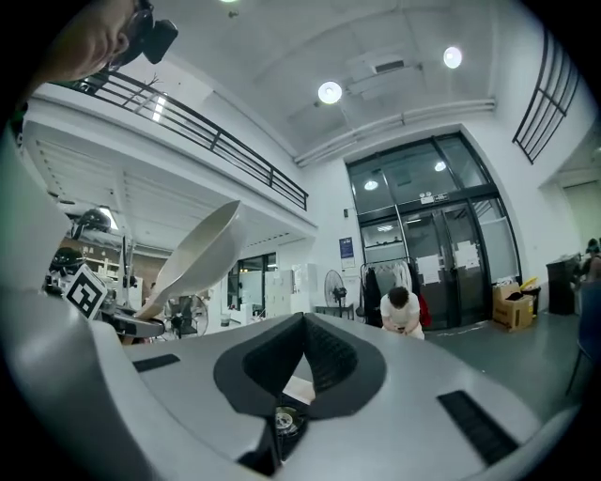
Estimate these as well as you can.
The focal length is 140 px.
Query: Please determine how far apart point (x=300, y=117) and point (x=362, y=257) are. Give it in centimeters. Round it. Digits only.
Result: 456
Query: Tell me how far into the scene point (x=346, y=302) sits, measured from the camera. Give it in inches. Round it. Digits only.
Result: 117
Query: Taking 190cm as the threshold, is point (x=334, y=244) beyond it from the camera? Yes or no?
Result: Yes
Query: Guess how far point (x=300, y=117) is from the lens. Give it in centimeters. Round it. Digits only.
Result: 363
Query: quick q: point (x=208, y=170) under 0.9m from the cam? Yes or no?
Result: No
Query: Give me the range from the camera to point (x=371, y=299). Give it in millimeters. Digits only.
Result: 2633
